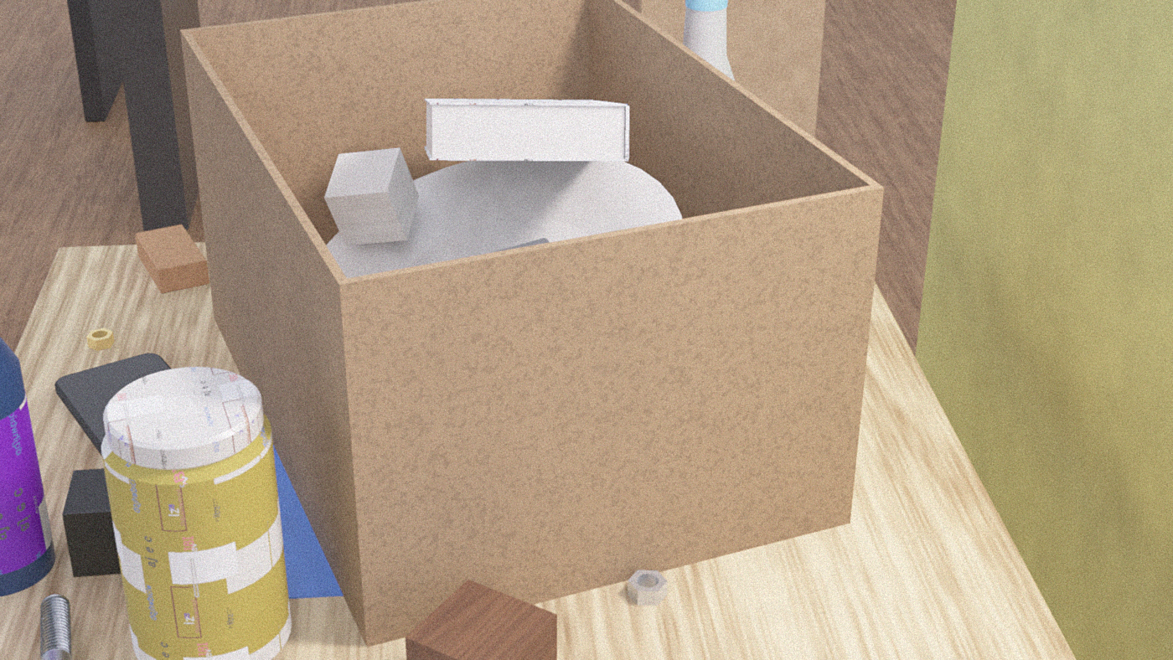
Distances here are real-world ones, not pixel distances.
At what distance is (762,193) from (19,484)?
0.46m

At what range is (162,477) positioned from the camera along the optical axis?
796 mm

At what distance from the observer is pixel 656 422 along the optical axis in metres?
0.90

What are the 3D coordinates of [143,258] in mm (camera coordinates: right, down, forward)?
(-343, -55, 1282)

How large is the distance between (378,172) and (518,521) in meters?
0.29

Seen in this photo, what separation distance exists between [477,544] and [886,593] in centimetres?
23.4

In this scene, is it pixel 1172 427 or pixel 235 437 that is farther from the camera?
pixel 1172 427

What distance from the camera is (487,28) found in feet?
3.90

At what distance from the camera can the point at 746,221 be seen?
2.828 ft

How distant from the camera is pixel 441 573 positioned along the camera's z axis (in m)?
0.89

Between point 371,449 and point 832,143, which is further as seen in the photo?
point 832,143

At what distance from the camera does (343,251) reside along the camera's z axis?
1096mm

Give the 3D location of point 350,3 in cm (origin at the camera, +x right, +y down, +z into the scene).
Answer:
(-62.3, -86.2, 437.3)

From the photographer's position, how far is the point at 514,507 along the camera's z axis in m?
0.89

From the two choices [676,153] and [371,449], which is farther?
[676,153]

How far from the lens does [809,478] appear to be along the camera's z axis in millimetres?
964

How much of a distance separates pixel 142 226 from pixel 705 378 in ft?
8.07
